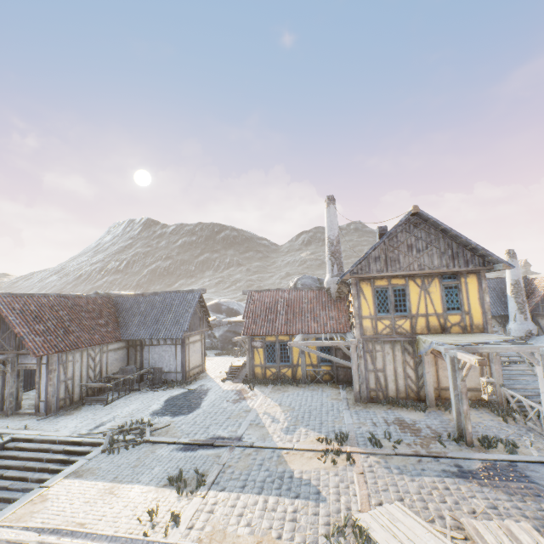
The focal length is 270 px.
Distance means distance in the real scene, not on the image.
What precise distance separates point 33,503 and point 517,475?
12837mm

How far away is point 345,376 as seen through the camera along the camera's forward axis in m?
15.5

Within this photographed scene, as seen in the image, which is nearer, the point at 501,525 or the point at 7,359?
the point at 501,525

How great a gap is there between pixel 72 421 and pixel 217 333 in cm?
1815

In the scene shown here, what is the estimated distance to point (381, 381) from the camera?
12805mm

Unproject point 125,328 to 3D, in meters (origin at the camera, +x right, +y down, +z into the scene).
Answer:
(-9.91, 3.82, 18.39)

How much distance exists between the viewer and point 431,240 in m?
12.7

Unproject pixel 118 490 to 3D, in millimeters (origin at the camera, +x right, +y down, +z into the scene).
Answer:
(-4239, 6024, 7516)

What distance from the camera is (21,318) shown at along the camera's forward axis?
13.6m

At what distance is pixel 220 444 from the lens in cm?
955

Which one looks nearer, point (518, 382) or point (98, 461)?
point (98, 461)

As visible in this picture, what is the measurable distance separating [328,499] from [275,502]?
1308 millimetres

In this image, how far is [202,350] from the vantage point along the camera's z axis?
2023cm

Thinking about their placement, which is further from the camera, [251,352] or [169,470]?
[251,352]

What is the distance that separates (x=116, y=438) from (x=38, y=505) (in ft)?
10.9

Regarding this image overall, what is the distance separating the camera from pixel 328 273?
1856 cm

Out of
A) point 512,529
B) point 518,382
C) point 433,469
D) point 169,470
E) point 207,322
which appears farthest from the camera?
point 207,322

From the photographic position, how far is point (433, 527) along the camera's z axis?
5.75 meters

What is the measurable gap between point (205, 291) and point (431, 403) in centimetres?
1466

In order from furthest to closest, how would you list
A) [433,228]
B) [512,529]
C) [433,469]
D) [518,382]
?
[518,382] → [433,228] → [433,469] → [512,529]

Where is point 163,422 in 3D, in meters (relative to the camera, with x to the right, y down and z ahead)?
(-4.68, 6.49, 11.76)

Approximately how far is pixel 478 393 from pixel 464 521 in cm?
827

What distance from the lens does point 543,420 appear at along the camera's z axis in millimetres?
9211
